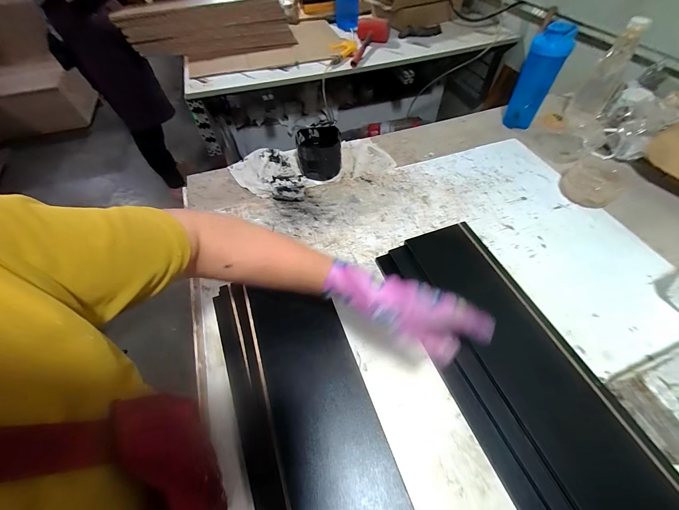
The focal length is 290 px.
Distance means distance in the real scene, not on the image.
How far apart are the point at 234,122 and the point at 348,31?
2.468ft

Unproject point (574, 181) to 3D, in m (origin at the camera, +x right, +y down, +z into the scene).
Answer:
(0.508, -0.159, 0.631)

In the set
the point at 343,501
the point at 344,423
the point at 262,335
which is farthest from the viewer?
the point at 262,335

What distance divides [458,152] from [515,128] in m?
0.209

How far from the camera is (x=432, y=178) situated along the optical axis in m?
0.698

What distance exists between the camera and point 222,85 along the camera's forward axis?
1132mm

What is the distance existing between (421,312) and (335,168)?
45.9 cm

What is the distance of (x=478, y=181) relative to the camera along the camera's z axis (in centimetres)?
68.5

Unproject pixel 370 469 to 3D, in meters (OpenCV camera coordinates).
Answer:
(0.033, 0.225, 0.306)

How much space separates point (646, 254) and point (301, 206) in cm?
68.7

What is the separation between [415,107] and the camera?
1.668m

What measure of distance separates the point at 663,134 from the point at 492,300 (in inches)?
24.20

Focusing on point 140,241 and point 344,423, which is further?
point 344,423

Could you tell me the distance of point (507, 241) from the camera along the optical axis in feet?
1.910

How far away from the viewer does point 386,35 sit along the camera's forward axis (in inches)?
49.43

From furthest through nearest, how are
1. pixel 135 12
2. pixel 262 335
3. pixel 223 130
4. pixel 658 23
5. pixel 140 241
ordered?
pixel 223 130
pixel 135 12
pixel 658 23
pixel 262 335
pixel 140 241

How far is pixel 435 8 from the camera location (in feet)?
4.235

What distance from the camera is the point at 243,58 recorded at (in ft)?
4.039

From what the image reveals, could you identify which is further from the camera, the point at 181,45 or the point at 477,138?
the point at 181,45

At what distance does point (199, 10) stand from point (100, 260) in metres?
1.616

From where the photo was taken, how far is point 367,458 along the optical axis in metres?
0.312

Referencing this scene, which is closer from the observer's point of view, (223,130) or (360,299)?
(360,299)

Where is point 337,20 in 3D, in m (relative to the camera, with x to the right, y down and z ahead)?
(-0.011, -1.124, 1.400)
